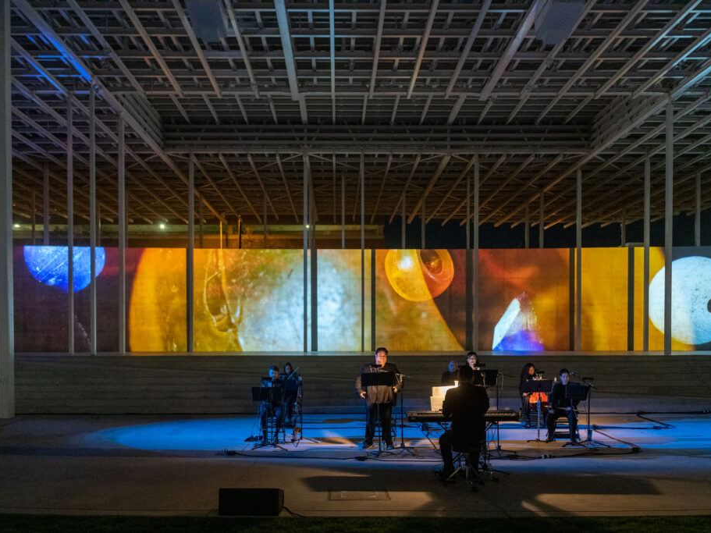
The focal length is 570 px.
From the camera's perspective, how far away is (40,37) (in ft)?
39.1

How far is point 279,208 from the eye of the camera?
28.0 meters

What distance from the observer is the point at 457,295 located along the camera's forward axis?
18.9 meters

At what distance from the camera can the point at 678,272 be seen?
18.4 metres

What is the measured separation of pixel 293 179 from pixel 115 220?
13.7m

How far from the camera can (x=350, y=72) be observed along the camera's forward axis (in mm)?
13407

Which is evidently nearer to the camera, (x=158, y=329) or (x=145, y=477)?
(x=145, y=477)

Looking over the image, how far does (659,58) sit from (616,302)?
8912mm

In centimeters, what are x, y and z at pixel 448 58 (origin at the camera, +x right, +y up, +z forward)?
(206, 460, 1266)

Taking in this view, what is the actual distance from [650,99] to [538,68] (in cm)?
357

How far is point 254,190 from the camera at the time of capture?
78.8ft

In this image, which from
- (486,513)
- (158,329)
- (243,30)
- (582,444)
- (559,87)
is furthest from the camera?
(158,329)

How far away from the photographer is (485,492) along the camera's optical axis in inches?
270

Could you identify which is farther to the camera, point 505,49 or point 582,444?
point 505,49

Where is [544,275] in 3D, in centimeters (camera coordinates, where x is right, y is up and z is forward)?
(636, -29, 1912)

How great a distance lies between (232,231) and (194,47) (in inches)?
765

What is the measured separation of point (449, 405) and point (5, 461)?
6592mm

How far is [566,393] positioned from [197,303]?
41.4ft

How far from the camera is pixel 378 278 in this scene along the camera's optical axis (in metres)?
18.9

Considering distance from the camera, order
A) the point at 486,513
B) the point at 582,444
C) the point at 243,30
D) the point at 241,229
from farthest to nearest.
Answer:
1. the point at 241,229
2. the point at 243,30
3. the point at 582,444
4. the point at 486,513

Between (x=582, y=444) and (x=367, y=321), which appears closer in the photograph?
(x=582, y=444)

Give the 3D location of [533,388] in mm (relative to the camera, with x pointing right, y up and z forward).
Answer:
(3087, -2112, 9859)

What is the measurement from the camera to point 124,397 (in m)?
13.7
